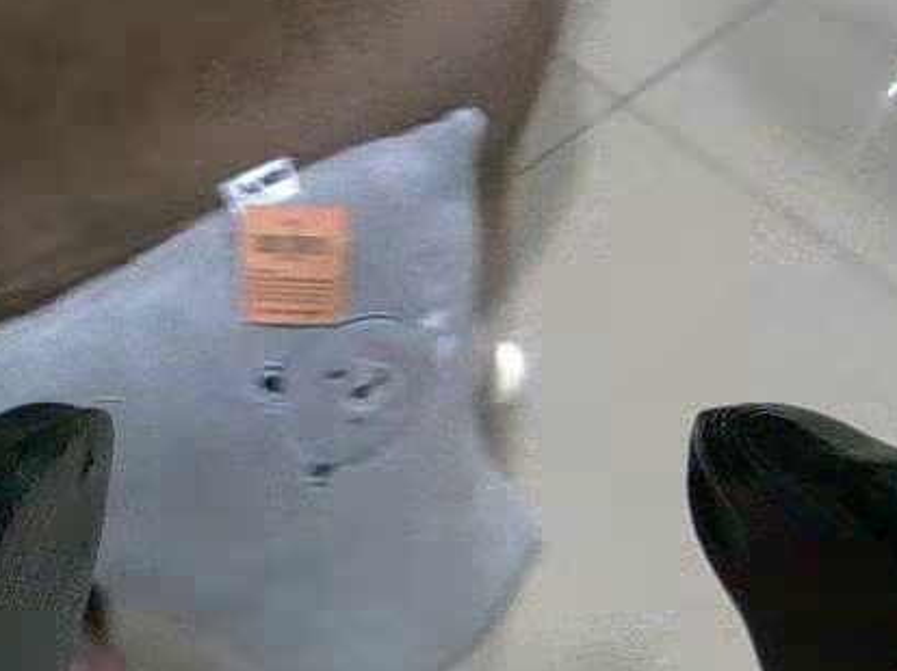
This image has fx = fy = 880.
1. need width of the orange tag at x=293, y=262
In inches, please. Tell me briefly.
The width of the orange tag at x=293, y=262 is 1.8 in.
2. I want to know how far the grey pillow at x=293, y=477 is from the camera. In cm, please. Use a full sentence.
Measured from the camera, the grey pillow at x=293, y=477 is 39.0 cm away.
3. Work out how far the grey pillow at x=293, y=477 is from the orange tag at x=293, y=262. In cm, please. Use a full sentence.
As the crow flies, the grey pillow at x=293, y=477 to the orange tag at x=293, y=262 is 9.7 cm.
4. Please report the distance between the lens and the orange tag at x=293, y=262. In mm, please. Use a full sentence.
The orange tag at x=293, y=262 lies at roughly 357 mm from the camera.
